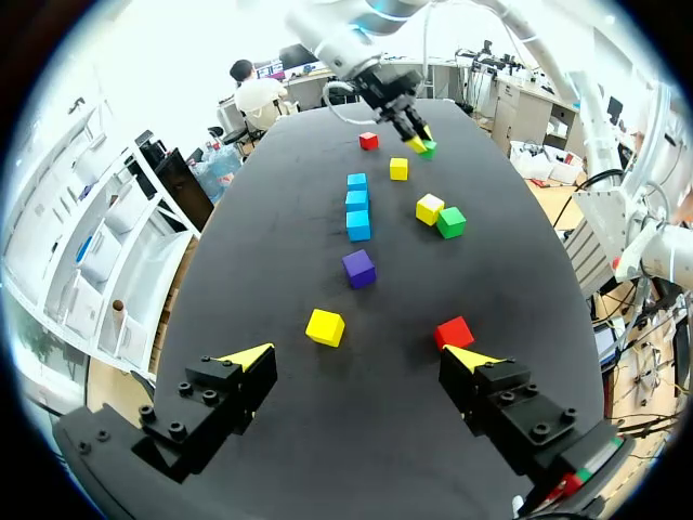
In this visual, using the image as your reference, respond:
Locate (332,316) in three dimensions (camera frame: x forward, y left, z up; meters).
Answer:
(0.236, 0.026, -0.055)

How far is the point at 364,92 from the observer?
1.029 feet

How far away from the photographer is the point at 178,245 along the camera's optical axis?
134.3 centimetres

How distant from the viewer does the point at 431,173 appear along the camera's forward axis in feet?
1.300

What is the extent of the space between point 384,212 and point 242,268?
9.55 inches

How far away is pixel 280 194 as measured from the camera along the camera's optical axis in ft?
1.380

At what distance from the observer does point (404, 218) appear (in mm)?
340

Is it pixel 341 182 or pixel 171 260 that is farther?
pixel 171 260

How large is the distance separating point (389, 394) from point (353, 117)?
72.0 centimetres

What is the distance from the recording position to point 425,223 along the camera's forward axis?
12.94 inches

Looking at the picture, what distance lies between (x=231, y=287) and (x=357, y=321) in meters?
0.202

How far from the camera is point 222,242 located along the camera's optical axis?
1.214 feet

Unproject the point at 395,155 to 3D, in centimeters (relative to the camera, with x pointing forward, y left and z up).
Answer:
(44.5, -8.3, 23.5)

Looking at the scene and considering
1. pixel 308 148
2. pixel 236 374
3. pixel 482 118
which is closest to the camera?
pixel 236 374

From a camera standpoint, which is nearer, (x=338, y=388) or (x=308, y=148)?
(x=338, y=388)

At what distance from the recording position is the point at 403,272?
0.944 ft

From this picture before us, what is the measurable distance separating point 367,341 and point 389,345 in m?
0.024

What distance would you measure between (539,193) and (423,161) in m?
1.684

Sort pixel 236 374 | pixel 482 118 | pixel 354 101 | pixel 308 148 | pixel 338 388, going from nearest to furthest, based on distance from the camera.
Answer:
pixel 236 374 → pixel 338 388 → pixel 308 148 → pixel 354 101 → pixel 482 118

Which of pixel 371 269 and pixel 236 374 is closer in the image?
pixel 236 374

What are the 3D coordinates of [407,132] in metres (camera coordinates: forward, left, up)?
(0.355, -0.091, 0.238)

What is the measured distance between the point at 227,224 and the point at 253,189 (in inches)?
4.24

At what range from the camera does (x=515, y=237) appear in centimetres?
29.2
